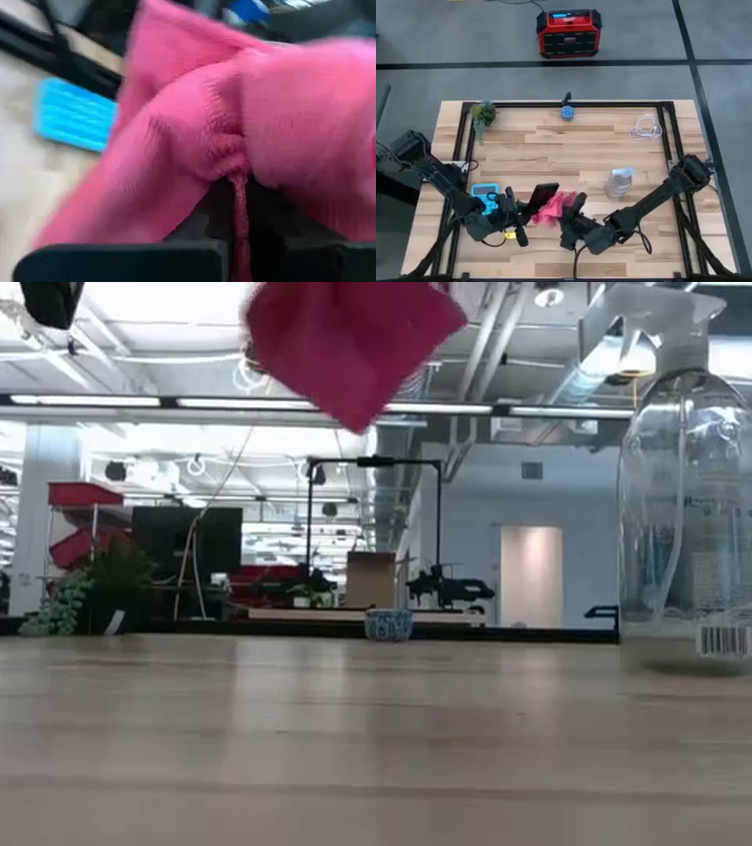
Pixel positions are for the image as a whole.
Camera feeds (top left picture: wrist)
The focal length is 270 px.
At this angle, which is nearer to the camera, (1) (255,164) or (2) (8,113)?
(1) (255,164)

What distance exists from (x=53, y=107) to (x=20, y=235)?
0.200 meters

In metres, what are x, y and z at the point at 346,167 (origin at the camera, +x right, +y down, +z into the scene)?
(0.050, 0.008, 0.080)

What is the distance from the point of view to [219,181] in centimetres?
9.2

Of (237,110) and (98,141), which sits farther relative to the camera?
(98,141)

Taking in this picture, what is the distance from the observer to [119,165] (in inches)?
3.81

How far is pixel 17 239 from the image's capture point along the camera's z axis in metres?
0.258

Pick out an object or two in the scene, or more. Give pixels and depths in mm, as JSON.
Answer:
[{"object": "cloth", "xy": [235, 169], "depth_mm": 93}]

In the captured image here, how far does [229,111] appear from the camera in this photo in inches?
3.77

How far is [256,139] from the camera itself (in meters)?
0.090

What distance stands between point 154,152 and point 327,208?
63 mm

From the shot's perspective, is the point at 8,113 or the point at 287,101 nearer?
the point at 287,101

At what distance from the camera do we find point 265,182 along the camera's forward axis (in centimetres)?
8.8

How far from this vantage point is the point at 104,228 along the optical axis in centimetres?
9.7

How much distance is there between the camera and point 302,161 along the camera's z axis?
8.3 centimetres

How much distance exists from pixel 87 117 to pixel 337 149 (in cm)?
41.1

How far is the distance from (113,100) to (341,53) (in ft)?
1.547

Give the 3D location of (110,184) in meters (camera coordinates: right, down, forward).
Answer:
(-0.027, 0.015, 0.096)
